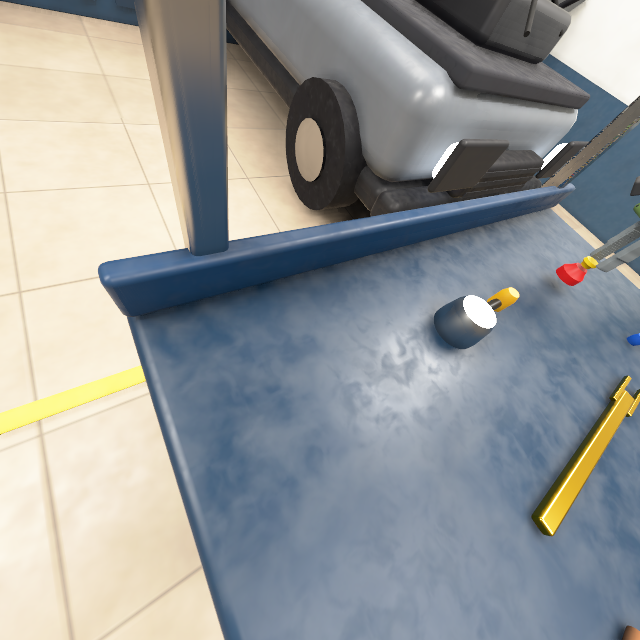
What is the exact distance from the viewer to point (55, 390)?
926mm

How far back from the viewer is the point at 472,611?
246mm

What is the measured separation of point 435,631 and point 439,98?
152.6 centimetres

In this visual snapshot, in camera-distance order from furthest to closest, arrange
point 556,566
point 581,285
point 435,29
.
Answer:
point 435,29
point 581,285
point 556,566

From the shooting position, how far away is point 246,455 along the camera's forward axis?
0.255 metres

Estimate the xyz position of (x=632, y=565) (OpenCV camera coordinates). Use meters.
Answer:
(0.377, 0.296, 0.313)

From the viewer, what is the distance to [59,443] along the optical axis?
0.861 metres

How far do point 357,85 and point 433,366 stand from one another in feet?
4.948

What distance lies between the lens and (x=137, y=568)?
77.6 cm

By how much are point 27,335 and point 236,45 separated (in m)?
3.530

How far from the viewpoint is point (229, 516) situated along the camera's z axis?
229 mm

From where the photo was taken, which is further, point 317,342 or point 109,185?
point 109,185

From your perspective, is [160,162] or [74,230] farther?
[160,162]

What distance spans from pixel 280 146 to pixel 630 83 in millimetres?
3550

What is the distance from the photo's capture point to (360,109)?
1.298m

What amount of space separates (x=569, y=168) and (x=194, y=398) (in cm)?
97.9

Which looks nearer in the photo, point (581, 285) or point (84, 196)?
point (581, 285)

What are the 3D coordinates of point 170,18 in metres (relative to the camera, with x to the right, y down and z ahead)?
(-0.074, -0.148, 0.128)

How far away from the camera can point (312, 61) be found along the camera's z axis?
146.5 centimetres

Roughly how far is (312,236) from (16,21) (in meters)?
3.418

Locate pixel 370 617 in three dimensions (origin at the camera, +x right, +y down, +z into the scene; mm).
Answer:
(43, 256, 223)

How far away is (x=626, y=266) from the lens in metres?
2.910

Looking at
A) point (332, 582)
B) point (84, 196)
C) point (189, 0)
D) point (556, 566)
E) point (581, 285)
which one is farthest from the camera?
point (84, 196)
